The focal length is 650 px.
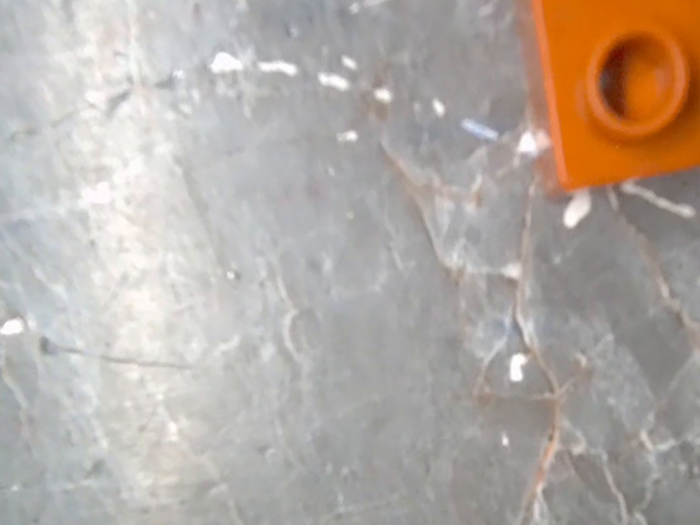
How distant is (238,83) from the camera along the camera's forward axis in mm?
92

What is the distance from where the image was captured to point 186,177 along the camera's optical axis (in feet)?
0.308

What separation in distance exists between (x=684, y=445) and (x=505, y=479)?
2.6 centimetres

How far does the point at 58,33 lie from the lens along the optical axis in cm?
9.7

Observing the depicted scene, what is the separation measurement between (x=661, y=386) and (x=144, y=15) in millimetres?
80

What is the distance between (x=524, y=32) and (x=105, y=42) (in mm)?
52

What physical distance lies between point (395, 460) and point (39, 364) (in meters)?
0.050

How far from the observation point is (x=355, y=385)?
0.090 meters

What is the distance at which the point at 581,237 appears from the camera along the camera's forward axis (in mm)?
83

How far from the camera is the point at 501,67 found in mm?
85

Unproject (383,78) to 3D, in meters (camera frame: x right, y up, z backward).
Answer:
(0.005, 0.021, -0.088)

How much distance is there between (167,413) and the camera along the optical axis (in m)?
0.096

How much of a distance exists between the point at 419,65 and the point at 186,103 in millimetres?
30

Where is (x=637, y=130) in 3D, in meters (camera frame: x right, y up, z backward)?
(0.028, 0.012, -0.061)

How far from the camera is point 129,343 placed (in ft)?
0.317

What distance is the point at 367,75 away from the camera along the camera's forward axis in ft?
0.291

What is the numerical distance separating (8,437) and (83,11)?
0.054m

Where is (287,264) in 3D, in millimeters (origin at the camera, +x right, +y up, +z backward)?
(-7, -1, -92)
